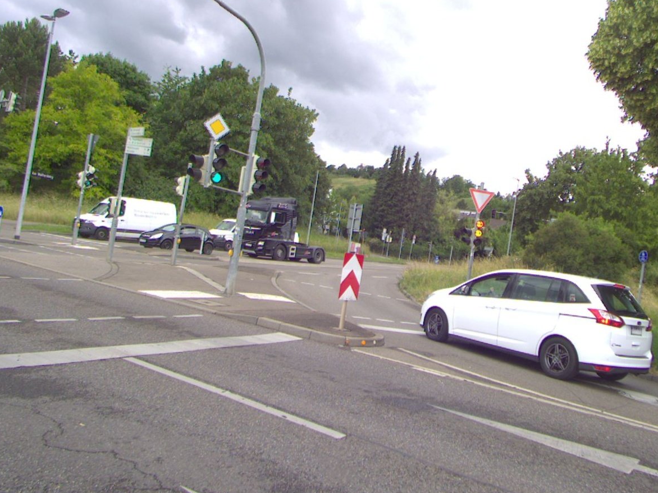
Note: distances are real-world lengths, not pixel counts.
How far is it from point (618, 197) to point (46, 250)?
30.1 metres

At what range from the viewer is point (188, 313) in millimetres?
9686

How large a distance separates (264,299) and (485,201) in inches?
329

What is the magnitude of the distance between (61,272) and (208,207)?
44.0m

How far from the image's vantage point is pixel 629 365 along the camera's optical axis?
7942mm

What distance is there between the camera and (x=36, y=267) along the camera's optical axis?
13.7 m

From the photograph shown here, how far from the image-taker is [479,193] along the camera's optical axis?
17.5 metres

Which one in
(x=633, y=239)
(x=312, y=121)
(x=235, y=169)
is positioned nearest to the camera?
(x=633, y=239)

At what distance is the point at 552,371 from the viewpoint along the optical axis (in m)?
8.30

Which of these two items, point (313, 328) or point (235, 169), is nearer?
point (313, 328)

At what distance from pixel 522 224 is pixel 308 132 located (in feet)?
91.8

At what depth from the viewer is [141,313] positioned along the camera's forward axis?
905 cm

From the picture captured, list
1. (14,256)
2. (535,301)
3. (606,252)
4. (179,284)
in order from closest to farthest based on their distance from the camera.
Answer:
(535,301) → (179,284) → (14,256) → (606,252)

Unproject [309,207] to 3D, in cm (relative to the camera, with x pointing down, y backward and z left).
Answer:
(-432, -6395, 209)

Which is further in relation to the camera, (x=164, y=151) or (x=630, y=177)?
(x=164, y=151)

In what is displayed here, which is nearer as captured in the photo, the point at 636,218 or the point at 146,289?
the point at 146,289

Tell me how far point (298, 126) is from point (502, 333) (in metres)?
54.2

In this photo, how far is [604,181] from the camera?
3332 centimetres

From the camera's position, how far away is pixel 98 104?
50260mm

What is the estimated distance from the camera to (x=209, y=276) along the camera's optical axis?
655 inches

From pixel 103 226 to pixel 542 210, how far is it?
31594mm

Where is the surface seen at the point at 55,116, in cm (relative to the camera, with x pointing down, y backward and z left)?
(-1034, -4824, 2238)

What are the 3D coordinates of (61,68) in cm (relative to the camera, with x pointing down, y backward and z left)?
(-1543, -5242, 2376)
